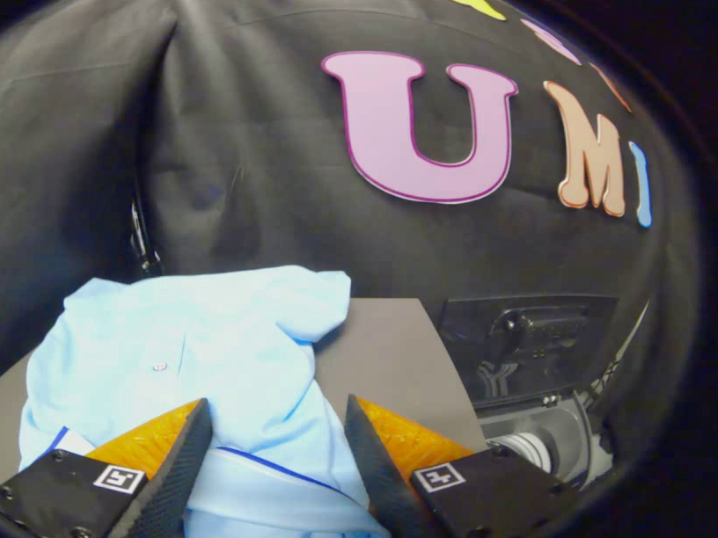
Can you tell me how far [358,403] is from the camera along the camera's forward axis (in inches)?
4.97

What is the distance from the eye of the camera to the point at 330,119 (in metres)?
0.39

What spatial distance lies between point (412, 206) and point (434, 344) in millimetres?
305

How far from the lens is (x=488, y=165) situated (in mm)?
422

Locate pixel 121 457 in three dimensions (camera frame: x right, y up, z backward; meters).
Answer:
(-0.075, -0.074, -0.051)

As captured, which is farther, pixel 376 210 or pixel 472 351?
pixel 376 210

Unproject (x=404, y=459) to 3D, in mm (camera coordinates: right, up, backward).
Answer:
(21, -73, -79)

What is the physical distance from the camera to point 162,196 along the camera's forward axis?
367 millimetres

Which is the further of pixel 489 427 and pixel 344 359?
pixel 489 427

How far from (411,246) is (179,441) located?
468 millimetres

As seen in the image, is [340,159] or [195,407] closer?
[195,407]

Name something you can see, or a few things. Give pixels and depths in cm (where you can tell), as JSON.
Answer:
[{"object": "washing machine", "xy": [531, 361]}, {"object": "light blue shirt", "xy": [209, 361]}, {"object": "black cloth wall", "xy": [69, 168], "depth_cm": 18.3}, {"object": "grey tabletop", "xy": [385, 344], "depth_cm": 22.2}]

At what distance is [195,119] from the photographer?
13.77 inches

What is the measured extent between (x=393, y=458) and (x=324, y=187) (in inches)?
17.05

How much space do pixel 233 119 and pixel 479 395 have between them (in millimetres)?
613

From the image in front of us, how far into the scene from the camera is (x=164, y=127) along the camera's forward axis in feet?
1.10

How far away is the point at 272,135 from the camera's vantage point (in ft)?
1.30

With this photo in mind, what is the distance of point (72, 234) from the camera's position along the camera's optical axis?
212mm
